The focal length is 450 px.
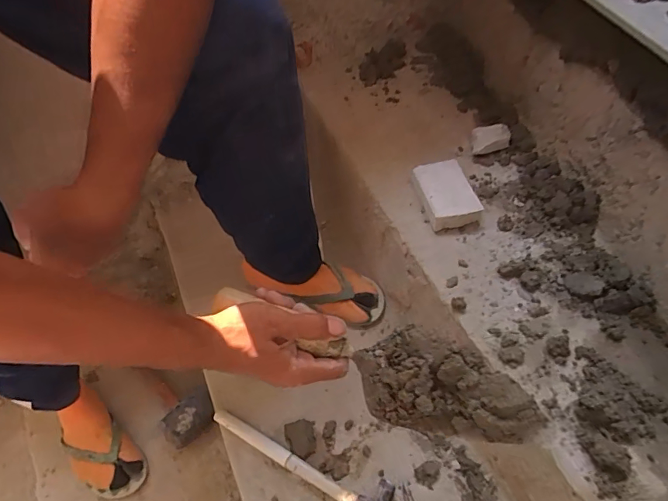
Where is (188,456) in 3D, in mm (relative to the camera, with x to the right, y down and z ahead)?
(-271, 384, 783)

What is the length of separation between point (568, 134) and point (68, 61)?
697 mm

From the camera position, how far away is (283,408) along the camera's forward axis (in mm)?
685

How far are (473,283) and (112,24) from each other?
518 mm

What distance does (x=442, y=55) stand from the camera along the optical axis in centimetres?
104.8

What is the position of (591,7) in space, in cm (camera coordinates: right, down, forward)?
(34.6, -32.5, 67.8)

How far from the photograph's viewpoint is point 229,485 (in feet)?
2.47

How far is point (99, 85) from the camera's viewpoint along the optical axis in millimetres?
364

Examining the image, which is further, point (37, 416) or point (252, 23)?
point (37, 416)

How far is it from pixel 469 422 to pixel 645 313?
1.109 ft

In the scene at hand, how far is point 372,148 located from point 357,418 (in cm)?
48.7

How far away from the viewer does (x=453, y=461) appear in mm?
623

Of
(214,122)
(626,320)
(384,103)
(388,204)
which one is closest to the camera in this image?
(214,122)

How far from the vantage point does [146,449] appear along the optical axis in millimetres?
792

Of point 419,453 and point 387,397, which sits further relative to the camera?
point 419,453

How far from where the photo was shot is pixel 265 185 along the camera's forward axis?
0.58 m

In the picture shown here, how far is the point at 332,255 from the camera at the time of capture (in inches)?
37.07

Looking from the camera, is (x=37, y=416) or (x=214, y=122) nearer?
(x=214, y=122)

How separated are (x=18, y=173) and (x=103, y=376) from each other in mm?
443

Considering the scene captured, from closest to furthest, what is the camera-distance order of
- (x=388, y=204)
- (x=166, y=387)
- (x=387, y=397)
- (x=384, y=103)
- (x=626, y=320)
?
(x=387, y=397), (x=626, y=320), (x=388, y=204), (x=166, y=387), (x=384, y=103)

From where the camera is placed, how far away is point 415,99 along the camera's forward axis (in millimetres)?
965

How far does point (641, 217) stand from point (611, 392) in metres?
0.24

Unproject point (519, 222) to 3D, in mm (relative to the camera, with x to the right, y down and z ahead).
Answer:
(280, -37, 716)
